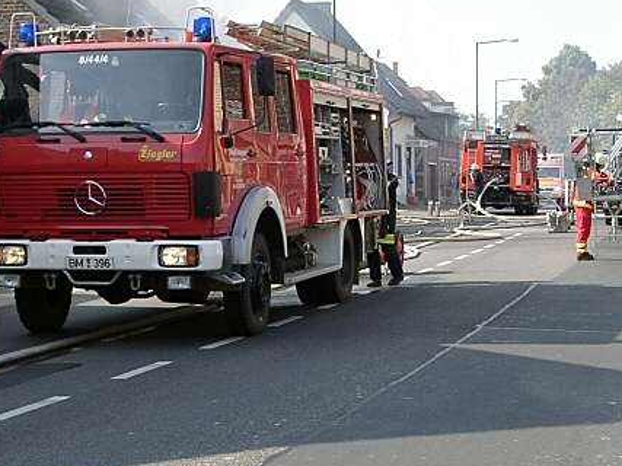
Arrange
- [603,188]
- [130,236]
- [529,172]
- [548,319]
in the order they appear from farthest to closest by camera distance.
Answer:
[529,172]
[603,188]
[548,319]
[130,236]

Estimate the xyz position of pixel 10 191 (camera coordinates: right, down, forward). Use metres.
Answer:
(-2.59, -0.36, 12.29)

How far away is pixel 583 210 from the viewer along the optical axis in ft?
77.8

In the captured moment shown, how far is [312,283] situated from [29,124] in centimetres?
464

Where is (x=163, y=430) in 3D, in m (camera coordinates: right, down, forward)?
(-0.84, 1.13, 8.14)

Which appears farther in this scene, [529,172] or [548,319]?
[529,172]

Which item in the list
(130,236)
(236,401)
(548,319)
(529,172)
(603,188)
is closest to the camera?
(236,401)

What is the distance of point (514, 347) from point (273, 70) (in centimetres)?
337

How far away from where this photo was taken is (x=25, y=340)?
12.6 meters

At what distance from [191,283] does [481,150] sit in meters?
41.1

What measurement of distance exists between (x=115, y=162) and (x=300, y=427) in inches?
172

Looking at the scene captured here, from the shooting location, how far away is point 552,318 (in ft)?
46.9

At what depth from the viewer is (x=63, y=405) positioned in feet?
29.8

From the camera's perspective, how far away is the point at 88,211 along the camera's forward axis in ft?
39.6

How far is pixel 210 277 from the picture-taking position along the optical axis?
1190 cm

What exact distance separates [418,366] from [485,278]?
9.26m

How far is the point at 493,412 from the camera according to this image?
866 centimetres

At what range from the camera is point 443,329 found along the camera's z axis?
13239 millimetres

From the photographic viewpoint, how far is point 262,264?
12927 mm

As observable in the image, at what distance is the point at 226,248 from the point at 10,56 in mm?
2636

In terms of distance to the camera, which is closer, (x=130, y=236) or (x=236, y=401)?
(x=236, y=401)

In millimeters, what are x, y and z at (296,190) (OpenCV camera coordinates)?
(-146, -431, 14268)

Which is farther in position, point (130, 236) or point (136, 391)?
point (130, 236)
